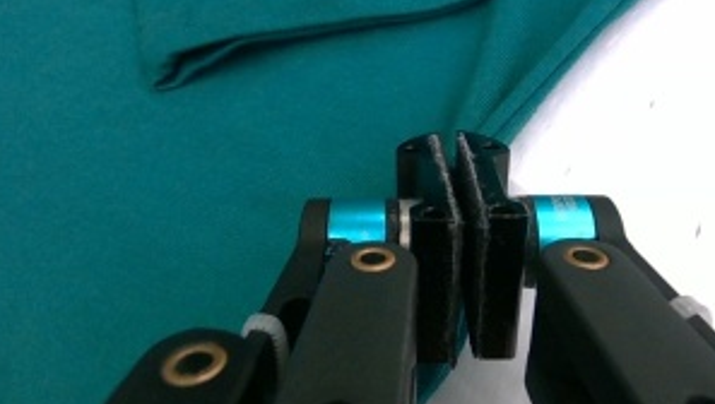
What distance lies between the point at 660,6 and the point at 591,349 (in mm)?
115

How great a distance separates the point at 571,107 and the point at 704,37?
4.1 cm

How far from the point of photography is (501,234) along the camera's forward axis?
0.081 metres

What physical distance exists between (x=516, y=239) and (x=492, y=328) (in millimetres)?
17

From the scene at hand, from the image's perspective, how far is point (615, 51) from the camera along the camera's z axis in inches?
5.05

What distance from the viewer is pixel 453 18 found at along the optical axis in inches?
6.91

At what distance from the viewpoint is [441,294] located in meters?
0.089

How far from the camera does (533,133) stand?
12.3cm

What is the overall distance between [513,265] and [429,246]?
0.014 meters

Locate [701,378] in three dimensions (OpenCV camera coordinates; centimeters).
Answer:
(3.6, 1.9, 5.1)

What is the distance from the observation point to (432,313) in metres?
0.090

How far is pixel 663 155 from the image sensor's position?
0.112m

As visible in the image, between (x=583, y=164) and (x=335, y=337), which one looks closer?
(x=335, y=337)

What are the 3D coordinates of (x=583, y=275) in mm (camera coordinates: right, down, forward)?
(31, 10, 69)

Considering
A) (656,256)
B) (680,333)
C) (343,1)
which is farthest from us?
(343,1)

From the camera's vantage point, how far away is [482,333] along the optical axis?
8.9 cm

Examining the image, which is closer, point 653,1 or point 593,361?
point 593,361
